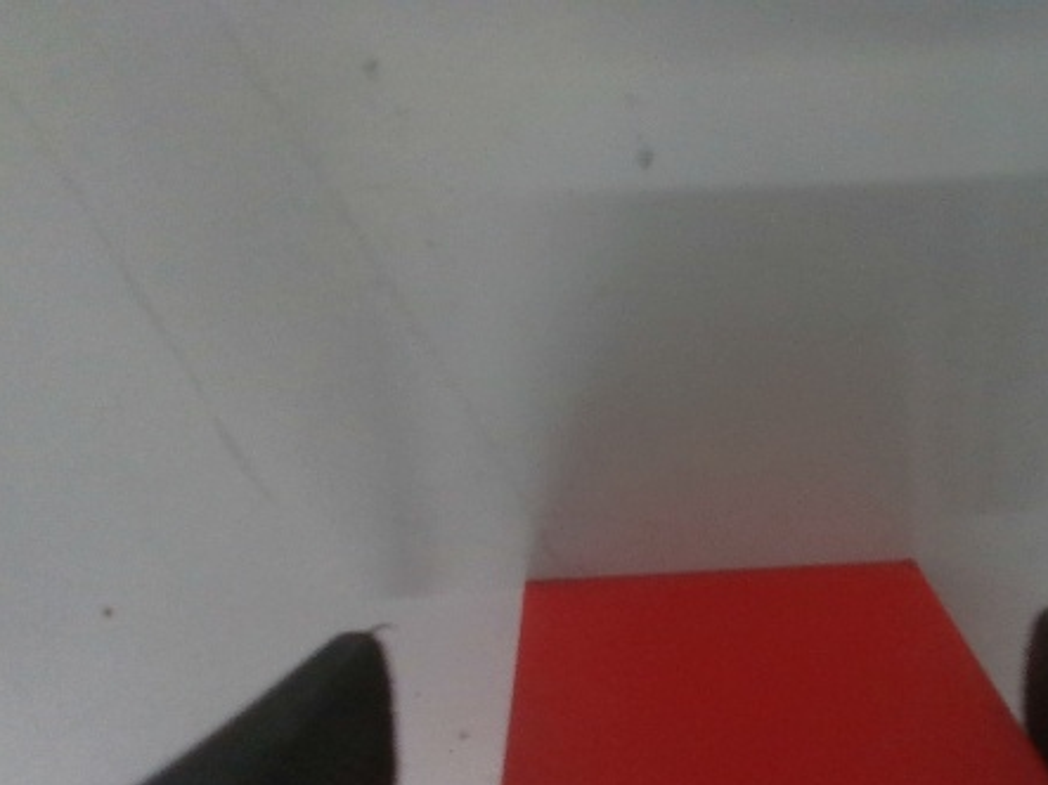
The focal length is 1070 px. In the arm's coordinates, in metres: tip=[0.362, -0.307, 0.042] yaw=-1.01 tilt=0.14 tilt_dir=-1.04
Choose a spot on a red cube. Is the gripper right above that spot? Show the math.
Red cube: at (772, 712)
Spot straight below the gripper: (711, 705)
Offset right in the image ≈ 0.006 m
Offset up in the image ≈ 0.002 m
Image right, in the arm's axes = (cos(yaw), sin(yaw)) = (cos(-1.01), sin(-1.01)) = (0.532, -0.847)
Image up, in the arm's axes = (-sin(yaw), cos(yaw)) = (0.847, 0.532)
Move = offset right * image right + offset up * image up = 0.006 * (0.532, -0.847) + 0.002 * (0.847, 0.532) = (0.005, -0.004) m
Target = tip + move = (0.362, -0.307) + (0.005, -0.004) = (0.367, -0.311) m
Length of the move = sqrt(0.005^2 + (-0.004)^2) = 0.006 m
Lined up (within 0.02 m)? 0.006 < 0.02, so yes
